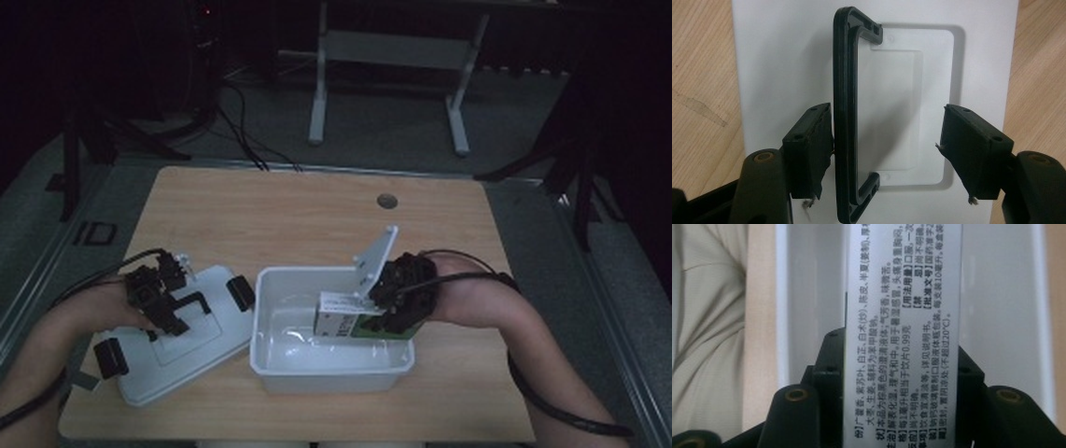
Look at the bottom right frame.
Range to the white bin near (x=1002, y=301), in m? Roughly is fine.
about 0.33 metres
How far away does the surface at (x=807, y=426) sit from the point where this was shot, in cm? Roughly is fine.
about 6 centimetres
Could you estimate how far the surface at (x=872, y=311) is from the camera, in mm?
about 70 millimetres
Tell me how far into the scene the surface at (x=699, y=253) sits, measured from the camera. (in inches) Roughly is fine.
about 13 inches
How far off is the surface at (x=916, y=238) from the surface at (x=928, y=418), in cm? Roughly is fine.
about 5 centimetres
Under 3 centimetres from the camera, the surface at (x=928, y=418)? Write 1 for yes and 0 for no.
0
